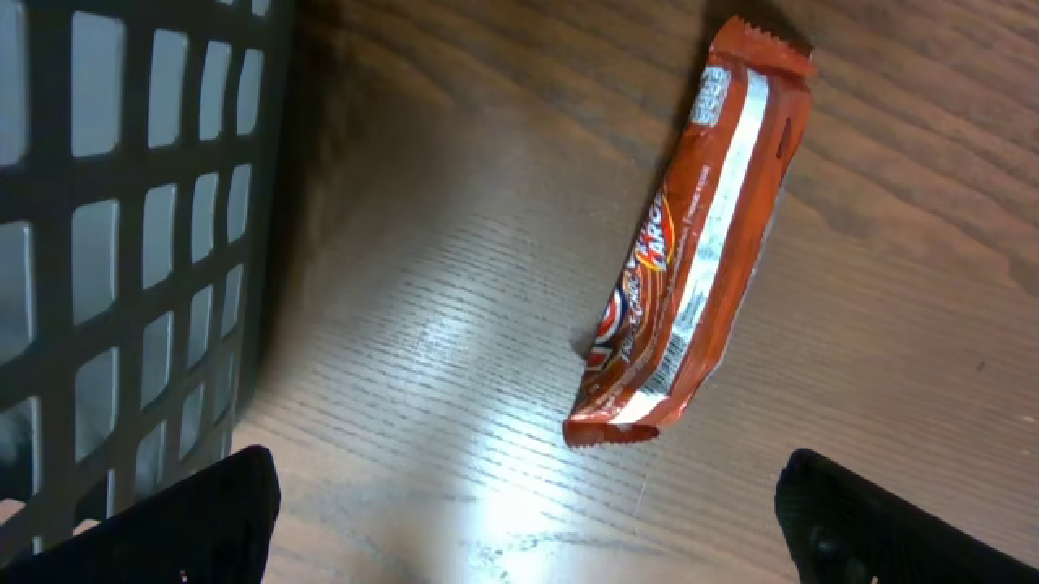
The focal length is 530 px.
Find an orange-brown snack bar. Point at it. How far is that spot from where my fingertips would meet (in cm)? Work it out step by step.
Where the fingertips would meet: at (518, 478), depth ~ 9.5 cm
Orange-brown snack bar: at (690, 244), depth ~ 19.3 cm
Forward = object depth - fingertip depth = 19.3 - 9.5 = 9.8 cm
Right of the fingertips ~ 6.2 cm
Down from the fingertips ~ -5.1 cm
Distance = sqrt(forward**2 + right**2 + down**2) = sqrt(9.8**2 + 6.2**2 + (-5.1)**2) = 12.7 cm
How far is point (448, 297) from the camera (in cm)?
24.0
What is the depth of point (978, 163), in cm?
20.8
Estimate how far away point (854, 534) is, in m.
0.076
